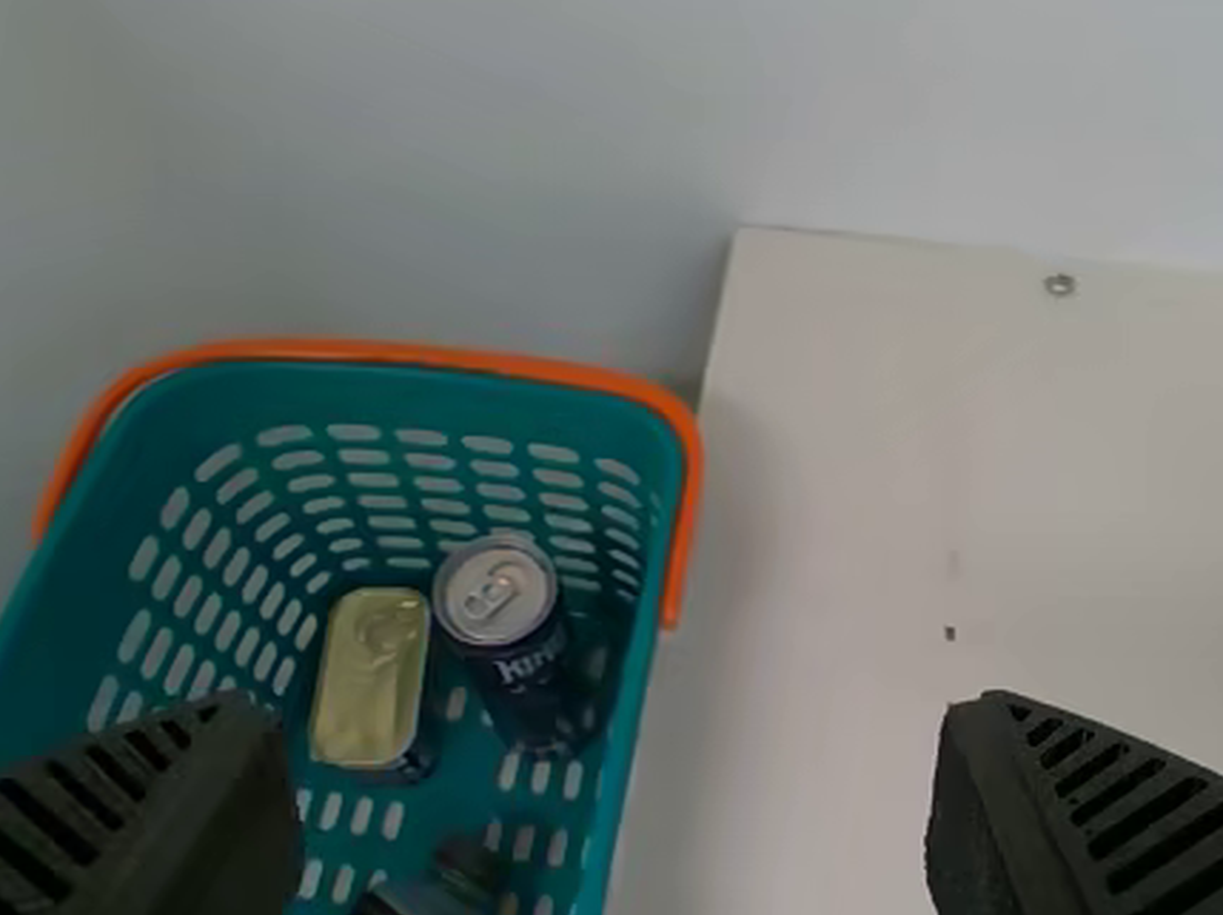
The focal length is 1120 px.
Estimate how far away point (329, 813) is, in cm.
60.7
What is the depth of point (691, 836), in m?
0.451
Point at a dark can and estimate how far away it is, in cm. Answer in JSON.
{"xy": [500, 611], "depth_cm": 48.5}
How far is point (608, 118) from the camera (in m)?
0.543
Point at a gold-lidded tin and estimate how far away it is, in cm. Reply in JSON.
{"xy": [372, 671], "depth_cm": 58.7}
